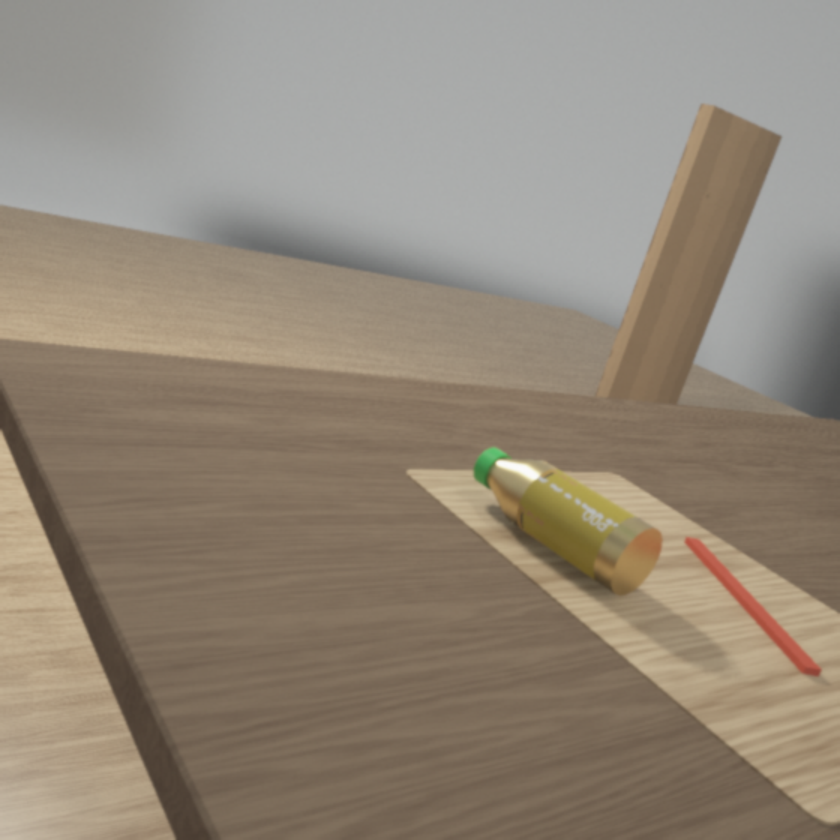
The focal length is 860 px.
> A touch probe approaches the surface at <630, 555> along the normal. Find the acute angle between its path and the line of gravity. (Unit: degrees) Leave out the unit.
89
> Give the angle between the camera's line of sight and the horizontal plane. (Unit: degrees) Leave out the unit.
17
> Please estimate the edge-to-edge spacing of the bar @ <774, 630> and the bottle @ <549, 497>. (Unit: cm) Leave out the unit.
8.1
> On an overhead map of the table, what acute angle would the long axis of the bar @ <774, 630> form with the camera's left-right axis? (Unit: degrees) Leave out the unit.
82
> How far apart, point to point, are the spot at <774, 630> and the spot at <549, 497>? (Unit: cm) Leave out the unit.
17.4
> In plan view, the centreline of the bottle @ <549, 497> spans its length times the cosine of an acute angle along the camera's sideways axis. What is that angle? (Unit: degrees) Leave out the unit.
50
